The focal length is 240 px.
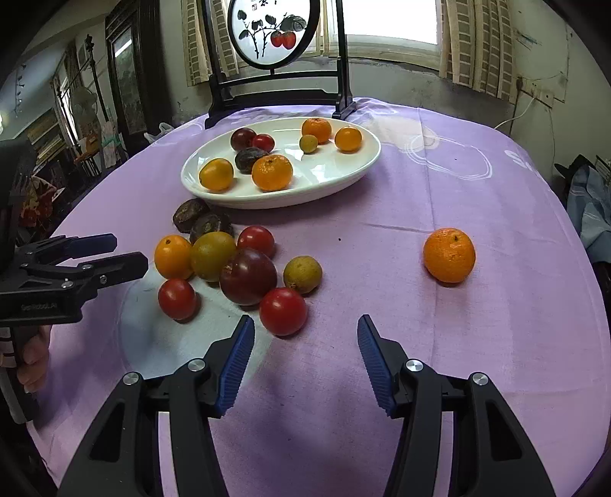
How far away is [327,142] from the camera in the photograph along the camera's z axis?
32.0 cm

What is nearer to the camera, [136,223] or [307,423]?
[307,423]

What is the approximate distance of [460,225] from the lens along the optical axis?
0.644ft

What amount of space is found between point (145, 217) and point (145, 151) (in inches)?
12.92

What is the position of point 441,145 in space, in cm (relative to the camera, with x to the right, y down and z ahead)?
(22.3, -19.1, 30.9)

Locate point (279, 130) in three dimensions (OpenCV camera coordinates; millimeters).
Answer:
(-45, -218, 350)

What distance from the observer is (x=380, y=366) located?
0.262ft

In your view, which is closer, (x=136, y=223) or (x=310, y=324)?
(x=310, y=324)

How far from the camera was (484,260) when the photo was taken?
0.165 meters

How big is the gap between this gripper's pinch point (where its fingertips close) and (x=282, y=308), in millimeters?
18

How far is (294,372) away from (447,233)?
0.474 ft

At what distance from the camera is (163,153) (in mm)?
397

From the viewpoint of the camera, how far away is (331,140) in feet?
1.050

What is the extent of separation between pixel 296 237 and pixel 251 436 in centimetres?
15.9

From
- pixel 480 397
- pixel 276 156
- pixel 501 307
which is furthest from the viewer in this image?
pixel 276 156

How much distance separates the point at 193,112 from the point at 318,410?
1725mm

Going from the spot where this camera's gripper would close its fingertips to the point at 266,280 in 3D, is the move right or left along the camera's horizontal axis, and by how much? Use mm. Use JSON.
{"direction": "left", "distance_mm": 26}

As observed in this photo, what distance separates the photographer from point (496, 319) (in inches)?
5.05

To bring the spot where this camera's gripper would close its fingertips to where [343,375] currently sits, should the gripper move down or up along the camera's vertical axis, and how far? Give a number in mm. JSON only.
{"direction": "down", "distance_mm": 31}

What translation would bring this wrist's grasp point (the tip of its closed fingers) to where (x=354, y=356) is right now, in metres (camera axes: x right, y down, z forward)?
(0.028, 0.022, 0.004)

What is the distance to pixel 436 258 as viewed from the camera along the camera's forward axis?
6.03 inches

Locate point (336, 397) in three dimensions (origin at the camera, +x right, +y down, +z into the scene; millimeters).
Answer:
(17, 78, 117)

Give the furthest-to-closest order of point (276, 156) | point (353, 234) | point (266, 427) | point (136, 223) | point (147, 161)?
point (147, 161)
point (136, 223)
point (276, 156)
point (353, 234)
point (266, 427)

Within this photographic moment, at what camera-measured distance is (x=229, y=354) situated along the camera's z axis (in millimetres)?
83

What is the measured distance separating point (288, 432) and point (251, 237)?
0.134 metres

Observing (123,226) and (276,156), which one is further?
(123,226)

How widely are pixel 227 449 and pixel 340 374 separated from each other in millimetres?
83
